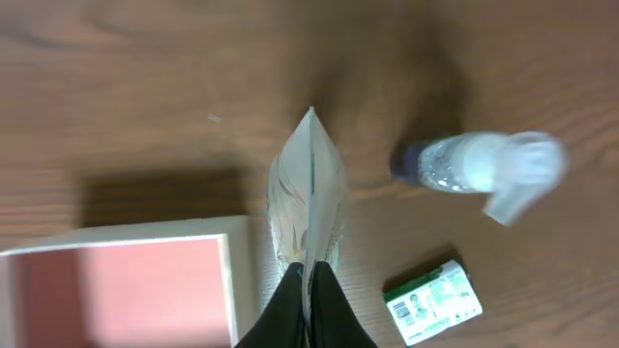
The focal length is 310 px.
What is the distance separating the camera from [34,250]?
255mm

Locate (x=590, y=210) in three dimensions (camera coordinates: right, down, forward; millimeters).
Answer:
(309, 41, 339)

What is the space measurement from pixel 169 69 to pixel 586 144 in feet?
1.502

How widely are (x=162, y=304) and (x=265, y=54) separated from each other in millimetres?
297

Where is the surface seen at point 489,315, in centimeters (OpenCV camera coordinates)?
(20.2, 15.8, 34.4)

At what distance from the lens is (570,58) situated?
13.11 inches

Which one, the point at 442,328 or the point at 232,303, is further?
the point at 442,328

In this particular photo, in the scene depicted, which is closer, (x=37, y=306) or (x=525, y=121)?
(x=37, y=306)

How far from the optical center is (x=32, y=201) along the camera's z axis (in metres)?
0.344

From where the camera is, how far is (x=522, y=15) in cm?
33.2

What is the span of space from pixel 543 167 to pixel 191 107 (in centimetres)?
31.3

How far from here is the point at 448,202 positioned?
1.115ft

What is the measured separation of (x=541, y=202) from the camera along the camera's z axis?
33.9cm

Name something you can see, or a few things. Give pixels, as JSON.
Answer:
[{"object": "white tube", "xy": [309, 184]}]

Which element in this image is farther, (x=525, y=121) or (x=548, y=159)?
(x=525, y=121)

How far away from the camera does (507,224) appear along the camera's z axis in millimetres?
340

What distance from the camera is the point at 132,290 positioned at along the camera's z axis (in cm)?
34.5

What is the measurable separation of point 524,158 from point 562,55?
244mm
